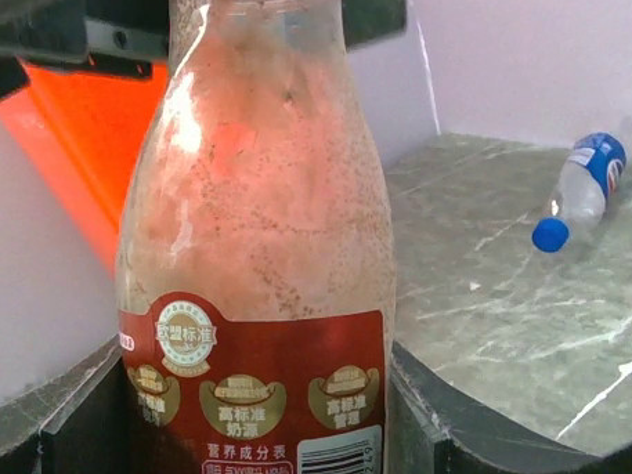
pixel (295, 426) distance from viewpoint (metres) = 0.101
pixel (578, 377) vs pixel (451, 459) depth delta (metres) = 0.395
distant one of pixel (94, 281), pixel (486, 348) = pixel (94, 281)
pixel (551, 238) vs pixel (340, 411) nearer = pixel (340, 411)
